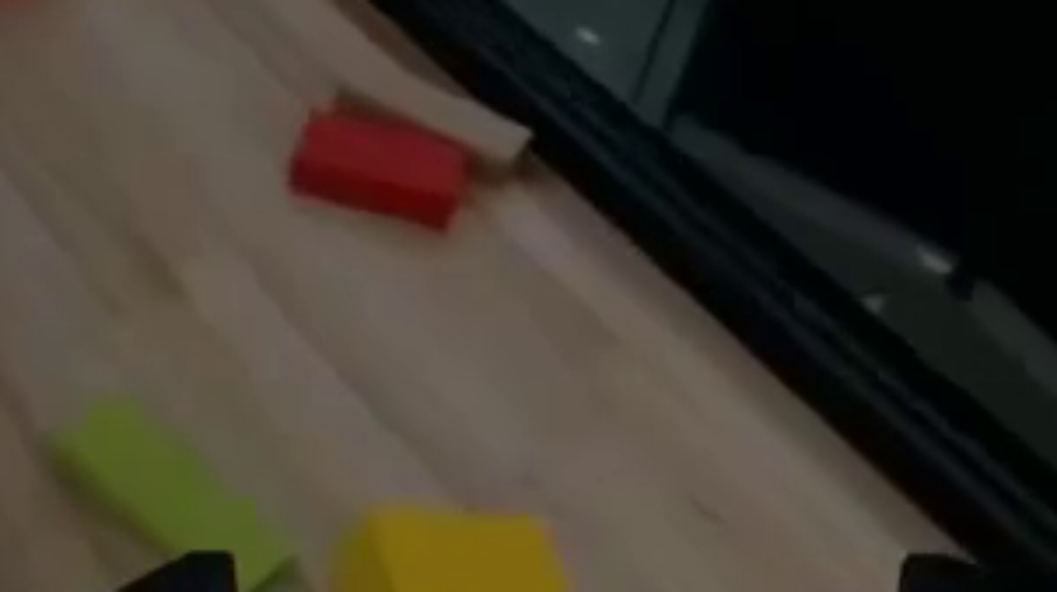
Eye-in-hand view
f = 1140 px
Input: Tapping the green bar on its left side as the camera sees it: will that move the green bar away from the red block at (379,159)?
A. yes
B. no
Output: B
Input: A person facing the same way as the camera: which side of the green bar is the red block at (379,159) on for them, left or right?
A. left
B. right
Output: B
